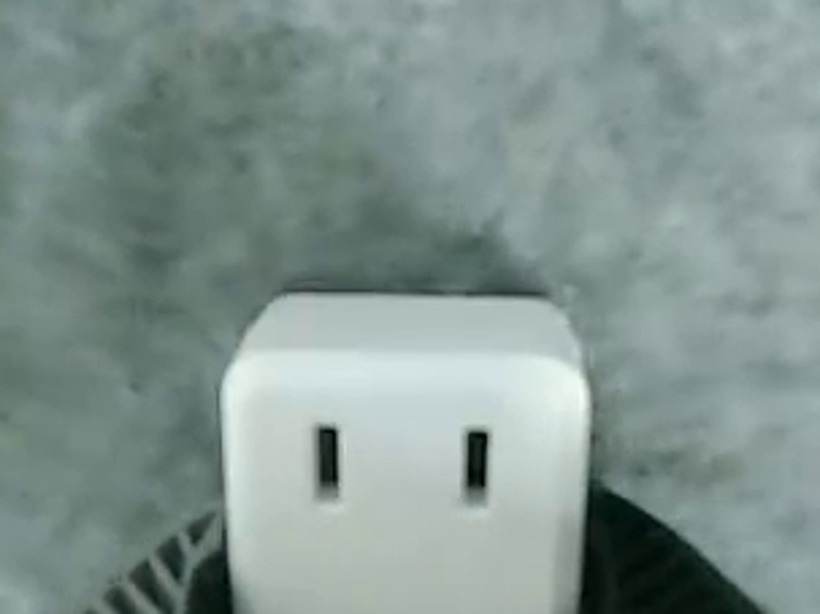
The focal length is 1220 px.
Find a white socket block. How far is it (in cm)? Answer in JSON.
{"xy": [407, 434], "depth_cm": 9.9}
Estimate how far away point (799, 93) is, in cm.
10.7
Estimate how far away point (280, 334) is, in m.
0.101
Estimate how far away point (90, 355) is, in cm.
11.9
